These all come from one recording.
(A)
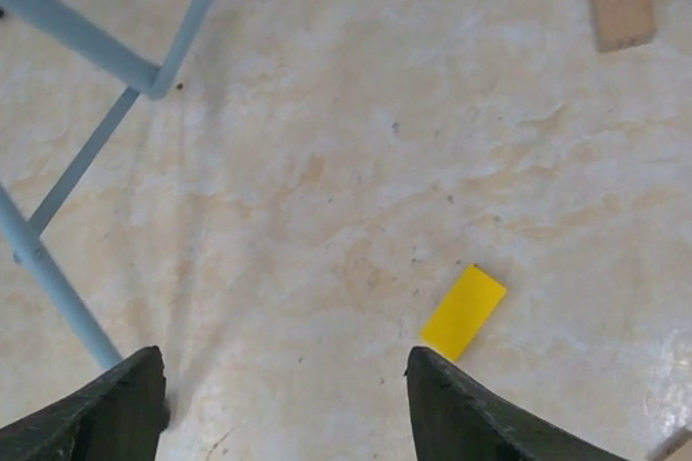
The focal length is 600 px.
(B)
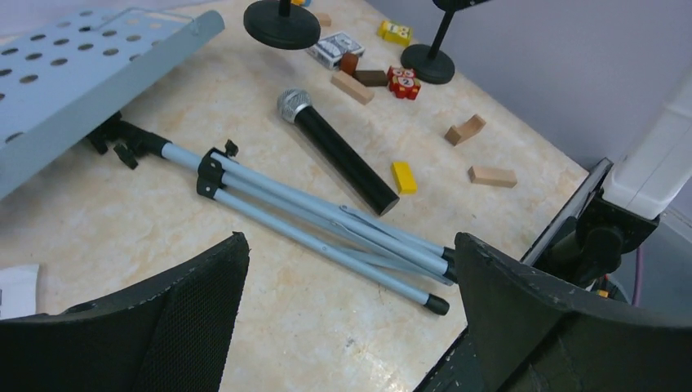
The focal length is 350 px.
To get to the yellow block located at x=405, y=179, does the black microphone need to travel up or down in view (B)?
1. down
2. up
1. down
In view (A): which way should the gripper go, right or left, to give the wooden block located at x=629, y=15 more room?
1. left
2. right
1. left
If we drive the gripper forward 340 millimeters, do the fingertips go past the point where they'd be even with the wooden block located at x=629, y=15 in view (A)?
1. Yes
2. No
1. Yes
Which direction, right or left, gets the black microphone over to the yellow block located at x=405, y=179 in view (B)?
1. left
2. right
2. right
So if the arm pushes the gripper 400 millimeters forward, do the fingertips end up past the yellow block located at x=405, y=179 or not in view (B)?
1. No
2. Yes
2. Yes
